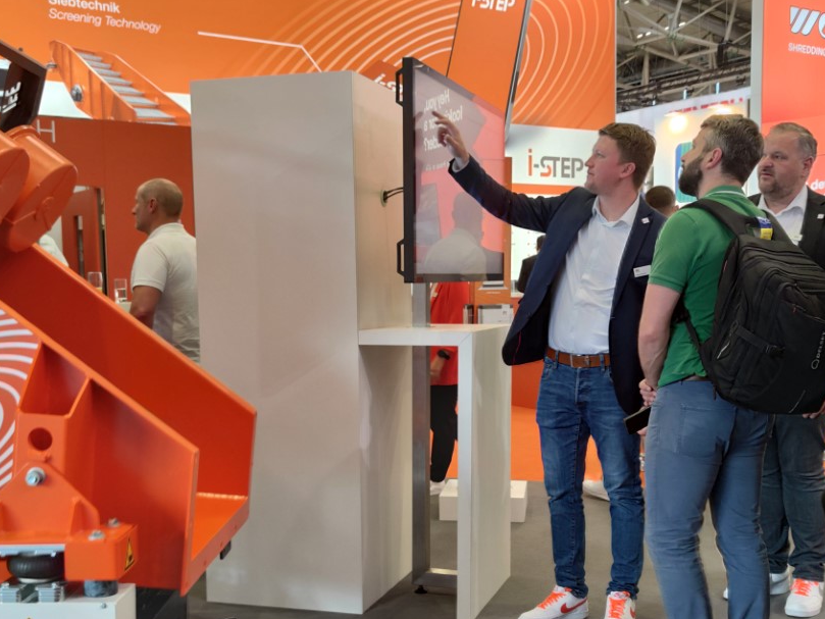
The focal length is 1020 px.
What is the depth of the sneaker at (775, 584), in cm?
418.1
